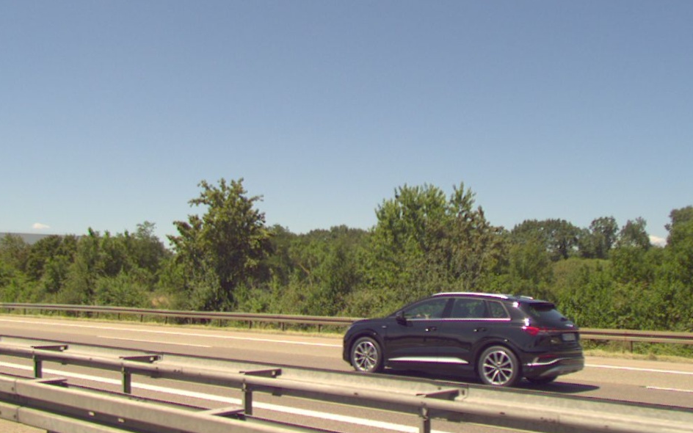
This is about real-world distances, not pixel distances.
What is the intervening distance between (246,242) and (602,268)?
17991 mm

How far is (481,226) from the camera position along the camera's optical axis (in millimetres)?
29068

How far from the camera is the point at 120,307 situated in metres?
41.0

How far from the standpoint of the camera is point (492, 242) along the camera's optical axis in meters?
31.4

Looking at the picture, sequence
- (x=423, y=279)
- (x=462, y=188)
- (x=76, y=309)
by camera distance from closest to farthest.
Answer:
(x=423, y=279) → (x=462, y=188) → (x=76, y=309)

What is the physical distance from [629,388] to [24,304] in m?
47.1

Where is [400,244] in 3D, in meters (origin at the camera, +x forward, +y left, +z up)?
(33.38, -2.42, -1.22)

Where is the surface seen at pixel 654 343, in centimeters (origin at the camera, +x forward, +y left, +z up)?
(1064, -441, -179)

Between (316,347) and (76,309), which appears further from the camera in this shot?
(76,309)

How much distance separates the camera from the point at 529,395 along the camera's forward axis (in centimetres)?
1177

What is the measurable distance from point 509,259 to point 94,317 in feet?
82.9

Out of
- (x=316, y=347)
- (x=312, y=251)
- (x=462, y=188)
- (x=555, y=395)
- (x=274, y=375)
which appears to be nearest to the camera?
(x=555, y=395)

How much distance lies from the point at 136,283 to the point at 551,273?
26.2 metres

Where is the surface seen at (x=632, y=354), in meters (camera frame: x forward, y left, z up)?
(10.76, -4.16, -1.96)

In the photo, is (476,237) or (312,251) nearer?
(476,237)

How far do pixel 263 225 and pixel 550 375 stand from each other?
2718 cm

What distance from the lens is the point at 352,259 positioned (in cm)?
3328

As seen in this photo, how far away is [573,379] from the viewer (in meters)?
11.3

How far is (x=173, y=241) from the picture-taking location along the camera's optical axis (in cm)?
3791

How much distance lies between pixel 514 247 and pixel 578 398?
16091 millimetres

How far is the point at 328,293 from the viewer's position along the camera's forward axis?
105ft

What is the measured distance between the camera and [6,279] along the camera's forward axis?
2196 inches
